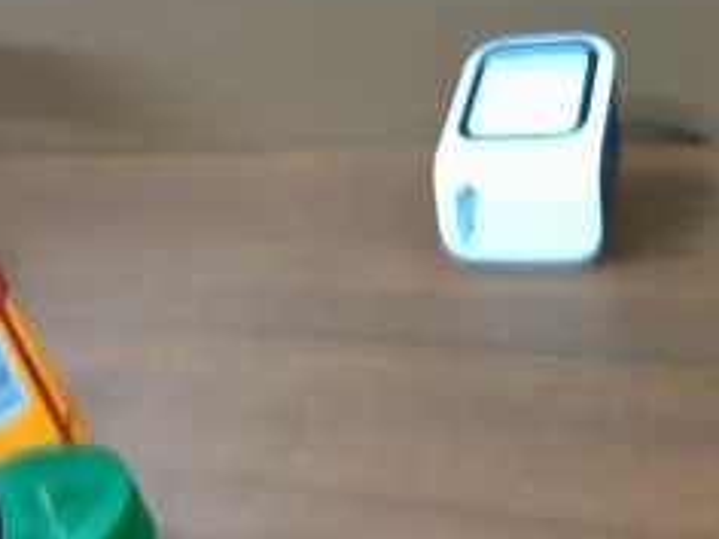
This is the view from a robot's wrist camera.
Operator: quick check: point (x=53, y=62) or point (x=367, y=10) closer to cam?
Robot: point (x=367, y=10)
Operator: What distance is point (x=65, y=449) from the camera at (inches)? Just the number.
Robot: 12.5
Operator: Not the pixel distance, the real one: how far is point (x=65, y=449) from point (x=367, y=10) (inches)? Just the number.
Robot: 16.8
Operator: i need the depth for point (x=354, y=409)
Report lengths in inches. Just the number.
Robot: 17.7
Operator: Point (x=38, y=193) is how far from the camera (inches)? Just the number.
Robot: 30.4
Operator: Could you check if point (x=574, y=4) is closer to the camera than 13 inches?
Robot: no
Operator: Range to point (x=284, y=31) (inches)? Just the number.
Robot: 27.6
